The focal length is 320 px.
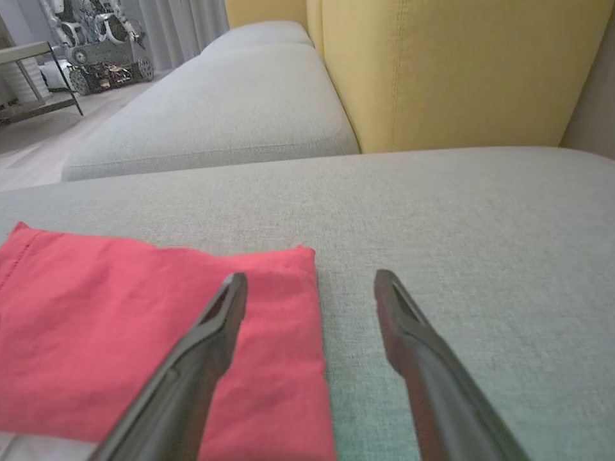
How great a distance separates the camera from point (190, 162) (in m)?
0.55

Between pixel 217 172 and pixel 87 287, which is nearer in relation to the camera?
pixel 87 287

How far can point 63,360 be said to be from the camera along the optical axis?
116 mm

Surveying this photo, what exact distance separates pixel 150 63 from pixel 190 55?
460mm

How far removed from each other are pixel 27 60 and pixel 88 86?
0.49 m

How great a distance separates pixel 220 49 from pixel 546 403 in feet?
5.62

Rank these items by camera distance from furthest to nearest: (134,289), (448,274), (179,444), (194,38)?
(194,38), (448,274), (134,289), (179,444)

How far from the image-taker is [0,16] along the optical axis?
8.138 ft

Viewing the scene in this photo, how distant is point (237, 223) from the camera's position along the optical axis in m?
0.27

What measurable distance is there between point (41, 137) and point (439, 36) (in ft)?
7.58

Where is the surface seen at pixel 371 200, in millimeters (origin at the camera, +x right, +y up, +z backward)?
(58, 27, -287)

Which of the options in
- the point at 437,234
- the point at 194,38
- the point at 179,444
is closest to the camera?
the point at 179,444

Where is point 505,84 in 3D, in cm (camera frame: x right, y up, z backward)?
(26.9, 19.8, -44.0)

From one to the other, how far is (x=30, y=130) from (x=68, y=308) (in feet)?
8.69

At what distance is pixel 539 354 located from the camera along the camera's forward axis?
15.8 centimetres

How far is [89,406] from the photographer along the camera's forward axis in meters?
0.11

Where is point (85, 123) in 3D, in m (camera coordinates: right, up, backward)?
(-1.413, 0.683, -2.029)

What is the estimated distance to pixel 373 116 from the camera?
53.2 centimetres

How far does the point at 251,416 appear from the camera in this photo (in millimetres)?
114

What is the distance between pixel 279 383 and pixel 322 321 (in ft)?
0.20

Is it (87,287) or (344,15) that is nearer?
(87,287)

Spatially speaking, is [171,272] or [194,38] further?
[194,38]

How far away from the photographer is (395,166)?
352 millimetres
